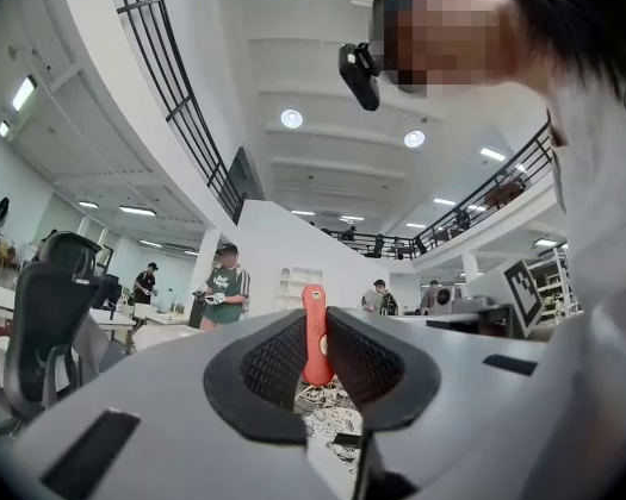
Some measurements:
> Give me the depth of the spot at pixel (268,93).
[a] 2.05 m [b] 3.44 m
b
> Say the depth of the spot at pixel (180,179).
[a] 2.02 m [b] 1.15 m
a
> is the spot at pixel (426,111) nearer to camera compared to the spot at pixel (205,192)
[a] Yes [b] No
b
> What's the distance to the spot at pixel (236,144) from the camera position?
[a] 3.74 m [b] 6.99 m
a
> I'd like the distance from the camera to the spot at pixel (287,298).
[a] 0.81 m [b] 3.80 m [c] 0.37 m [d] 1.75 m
b
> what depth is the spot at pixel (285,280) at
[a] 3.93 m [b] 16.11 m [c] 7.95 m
a
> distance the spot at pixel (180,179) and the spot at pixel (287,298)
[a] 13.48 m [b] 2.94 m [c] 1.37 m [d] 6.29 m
b
